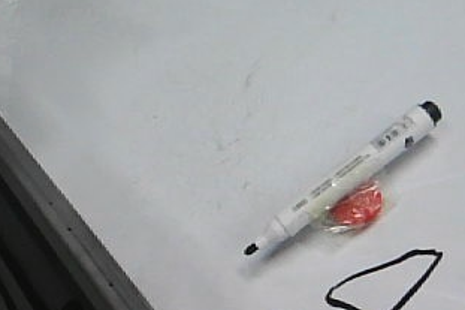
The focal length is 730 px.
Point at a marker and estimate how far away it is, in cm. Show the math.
Location: (417, 122)
Edge pixels: (248, 254), (437, 107)
Size in pixels = √((437 - 248)² + (254 - 107)²) = 239 px
Actual size ≈ 13.3 cm
Distance from the camera = focal length × actual size / size in pixels = 730 × 13.3 / 239 = 40.6 cm
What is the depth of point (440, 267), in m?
0.367
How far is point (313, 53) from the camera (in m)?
0.488
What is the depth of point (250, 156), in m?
0.458
